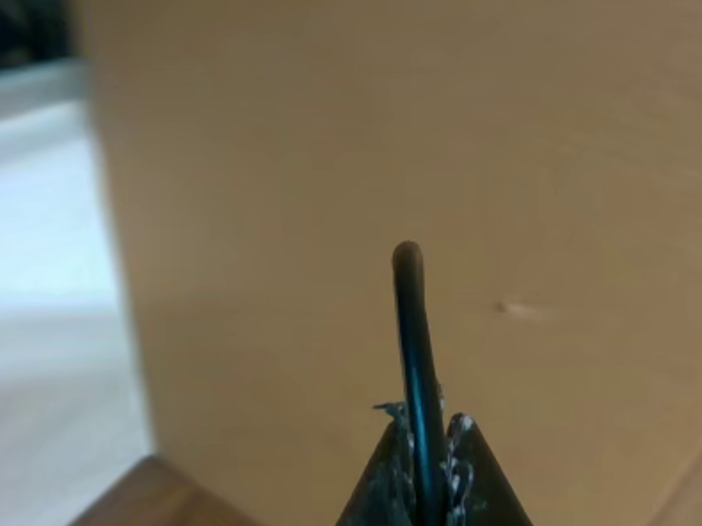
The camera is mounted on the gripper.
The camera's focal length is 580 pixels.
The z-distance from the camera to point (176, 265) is 42 centimeters.
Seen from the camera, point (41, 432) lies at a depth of 48 centimeters.
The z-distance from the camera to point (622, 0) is 20 centimeters.
